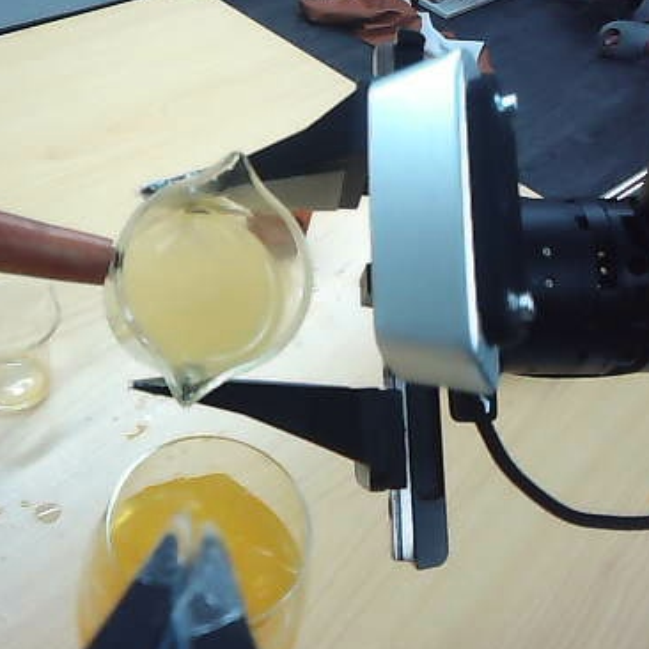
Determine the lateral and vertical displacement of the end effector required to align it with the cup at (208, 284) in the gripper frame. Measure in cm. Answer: 0.9 to the left, 4.8 down
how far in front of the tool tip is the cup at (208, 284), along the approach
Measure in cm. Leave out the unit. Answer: 14.1
